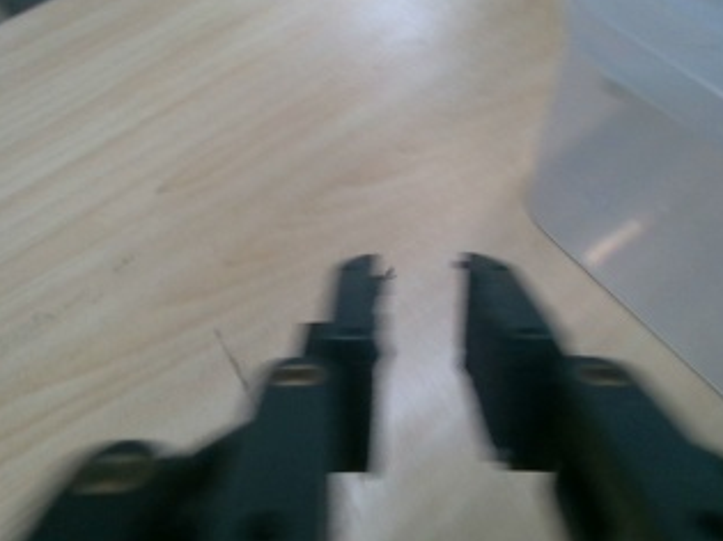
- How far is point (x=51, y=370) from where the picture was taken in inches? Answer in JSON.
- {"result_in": 7.6}
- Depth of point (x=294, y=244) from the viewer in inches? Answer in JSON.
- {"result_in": 8.3}
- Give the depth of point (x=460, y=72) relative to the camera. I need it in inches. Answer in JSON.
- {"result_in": 9.9}
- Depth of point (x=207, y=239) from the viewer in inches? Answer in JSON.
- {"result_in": 8.5}
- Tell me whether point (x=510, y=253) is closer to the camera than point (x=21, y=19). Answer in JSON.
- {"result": true}
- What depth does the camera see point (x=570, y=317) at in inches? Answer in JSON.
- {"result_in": 7.3}
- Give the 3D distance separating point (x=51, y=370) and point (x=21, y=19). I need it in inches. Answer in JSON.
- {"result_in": 9.5}
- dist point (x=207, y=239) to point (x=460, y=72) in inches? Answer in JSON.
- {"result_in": 5.9}
